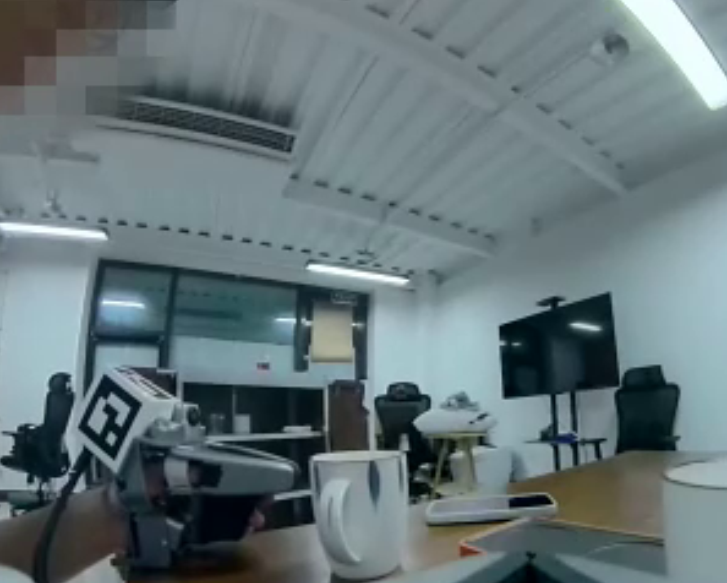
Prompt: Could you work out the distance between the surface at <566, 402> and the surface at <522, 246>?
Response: 1.88m

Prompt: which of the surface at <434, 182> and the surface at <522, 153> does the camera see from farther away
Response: the surface at <434, 182>

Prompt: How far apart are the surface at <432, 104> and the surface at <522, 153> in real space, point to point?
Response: 0.86m

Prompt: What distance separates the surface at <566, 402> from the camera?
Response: 2.67m

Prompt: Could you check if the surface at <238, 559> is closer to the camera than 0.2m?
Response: no

